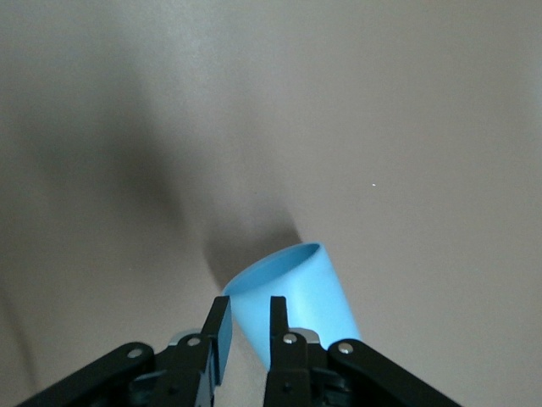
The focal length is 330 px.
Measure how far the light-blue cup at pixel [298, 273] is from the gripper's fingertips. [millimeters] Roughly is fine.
36 mm.
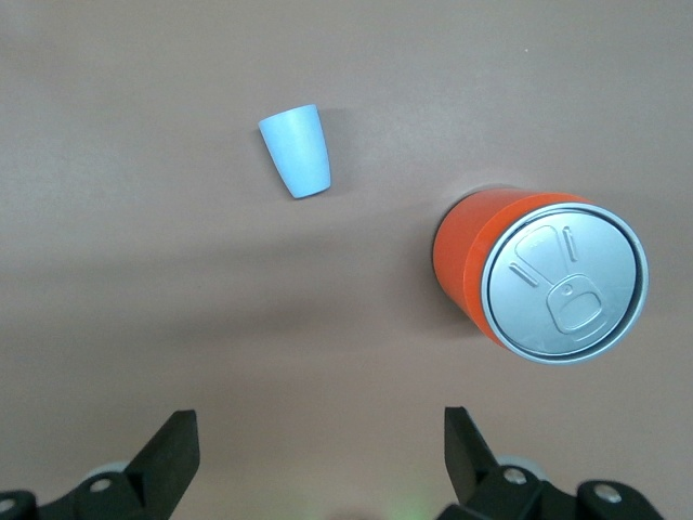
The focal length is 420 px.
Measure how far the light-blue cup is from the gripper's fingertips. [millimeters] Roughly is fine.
420 mm.
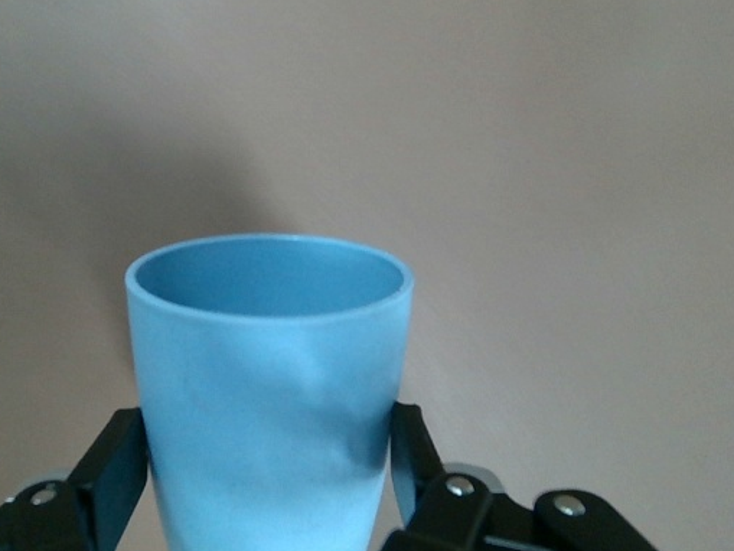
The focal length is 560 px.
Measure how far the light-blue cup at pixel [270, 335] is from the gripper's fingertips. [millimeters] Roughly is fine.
58 mm.
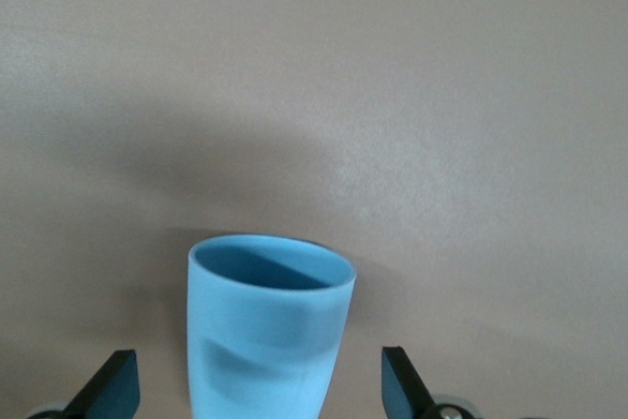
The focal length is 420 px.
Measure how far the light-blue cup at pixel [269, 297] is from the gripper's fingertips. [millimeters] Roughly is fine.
23 mm.
